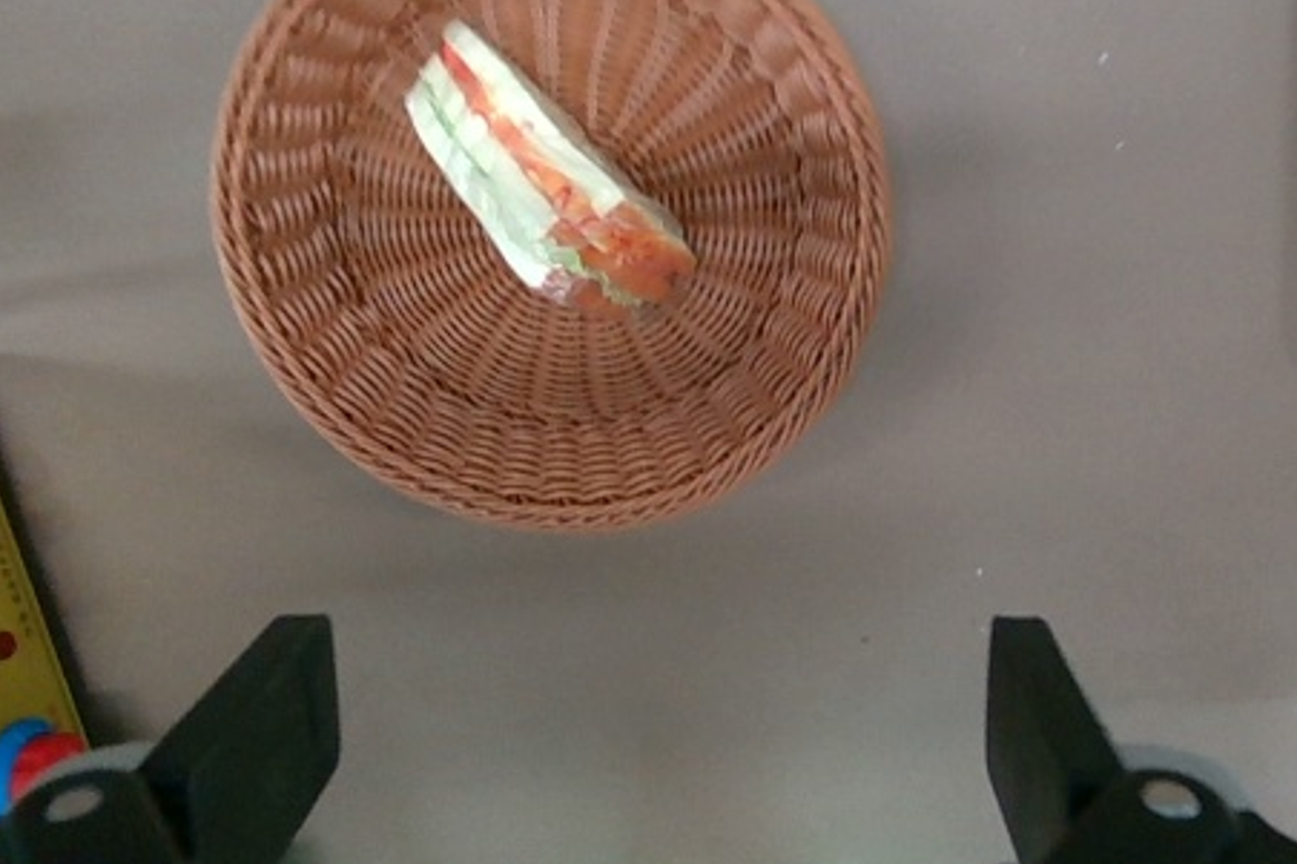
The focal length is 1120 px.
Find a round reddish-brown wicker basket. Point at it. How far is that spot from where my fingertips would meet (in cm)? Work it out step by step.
Where the fingertips would meet: at (671, 635), depth ≈ 16.3 cm
Round reddish-brown wicker basket: at (500, 406), depth ≈ 55.0 cm
Forward = object depth - fingertip depth = 55.0 - 16.3 = 38.7 cm
Right of the fingertips ≈ -11.3 cm
Down from the fingertips ≈ 1.0 cm
Distance = √(forward² + right² + down²) = √(38.7² + (-11.3)² + 1.0²) = 40.3 cm
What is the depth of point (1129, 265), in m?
0.547
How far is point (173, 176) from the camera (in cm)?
52.7
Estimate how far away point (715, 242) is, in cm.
52.9
